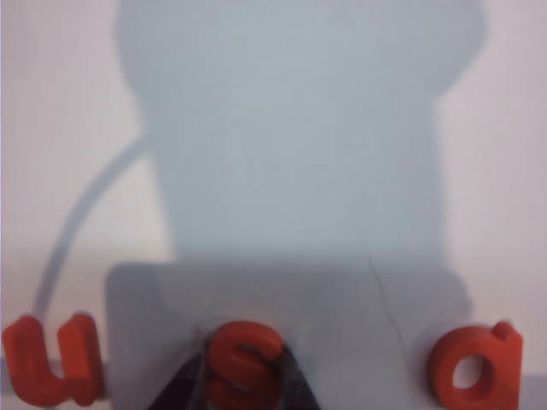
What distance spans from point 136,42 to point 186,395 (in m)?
0.077

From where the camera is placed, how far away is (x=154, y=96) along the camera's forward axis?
91mm

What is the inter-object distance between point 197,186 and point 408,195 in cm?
5.1

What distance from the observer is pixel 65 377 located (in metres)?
0.101

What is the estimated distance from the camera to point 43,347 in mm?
103

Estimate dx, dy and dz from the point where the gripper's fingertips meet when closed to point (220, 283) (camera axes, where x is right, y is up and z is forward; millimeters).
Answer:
(-6, 17, 3)

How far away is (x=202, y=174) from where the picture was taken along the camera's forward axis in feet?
0.310

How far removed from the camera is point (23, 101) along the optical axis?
0.093 metres

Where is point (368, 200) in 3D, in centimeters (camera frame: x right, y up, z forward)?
(2.2, 0.1, 9.4)

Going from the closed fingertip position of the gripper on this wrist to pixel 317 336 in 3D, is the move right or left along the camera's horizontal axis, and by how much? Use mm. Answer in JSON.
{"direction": "right", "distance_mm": 19}

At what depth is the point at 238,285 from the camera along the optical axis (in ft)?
0.325

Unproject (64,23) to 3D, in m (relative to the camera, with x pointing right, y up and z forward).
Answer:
(-0.049, 0.041, 0.089)

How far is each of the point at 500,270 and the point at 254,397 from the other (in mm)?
69

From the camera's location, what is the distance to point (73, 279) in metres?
0.101

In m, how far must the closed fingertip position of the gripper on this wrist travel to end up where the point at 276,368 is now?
0.009

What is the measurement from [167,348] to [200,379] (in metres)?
0.021

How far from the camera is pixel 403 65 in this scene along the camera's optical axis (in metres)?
0.088

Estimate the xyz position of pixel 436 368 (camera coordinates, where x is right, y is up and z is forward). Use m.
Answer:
(0.040, -0.041, 0.098)

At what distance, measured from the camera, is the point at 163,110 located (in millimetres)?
92

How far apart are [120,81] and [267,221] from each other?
48 millimetres
